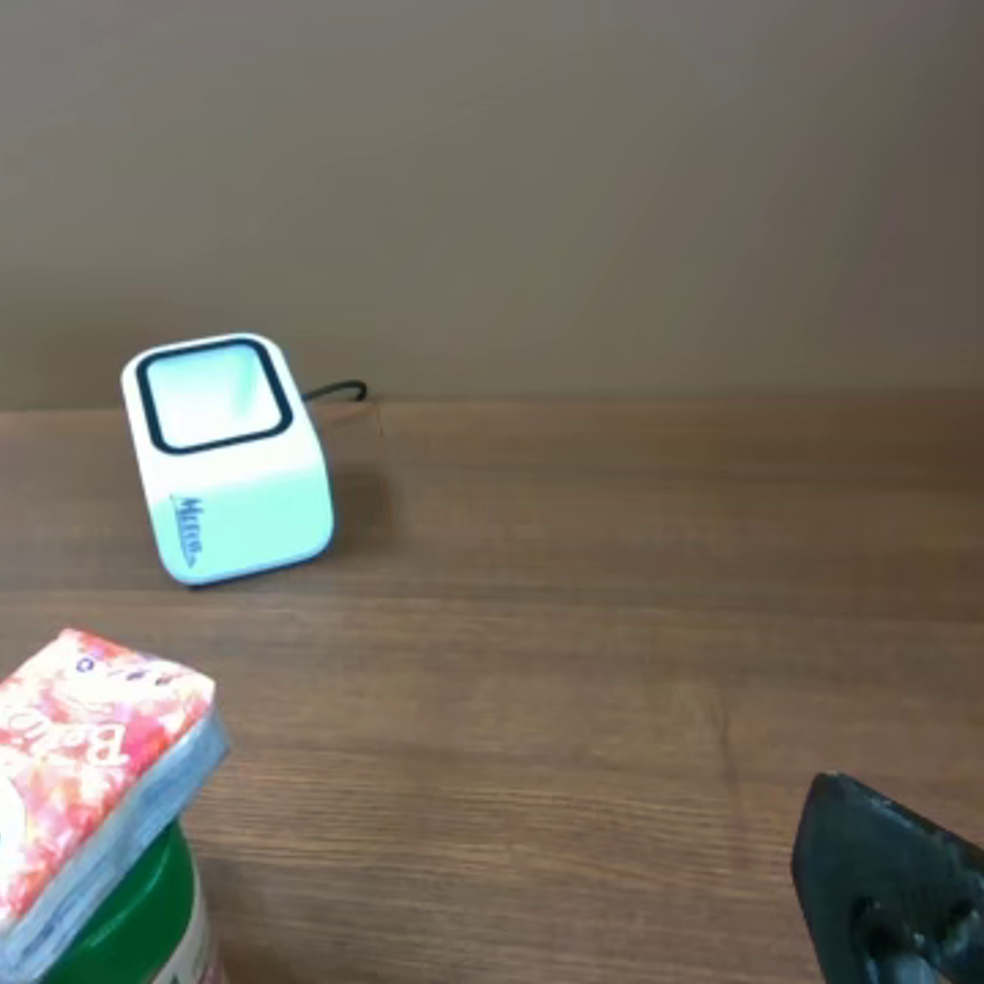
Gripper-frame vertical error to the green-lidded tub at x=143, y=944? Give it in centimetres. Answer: It's 9.9 cm down.
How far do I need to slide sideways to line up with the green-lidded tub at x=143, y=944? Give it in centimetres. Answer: 4.9 cm left, more or less.
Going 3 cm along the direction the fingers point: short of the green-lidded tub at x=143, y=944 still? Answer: Yep.
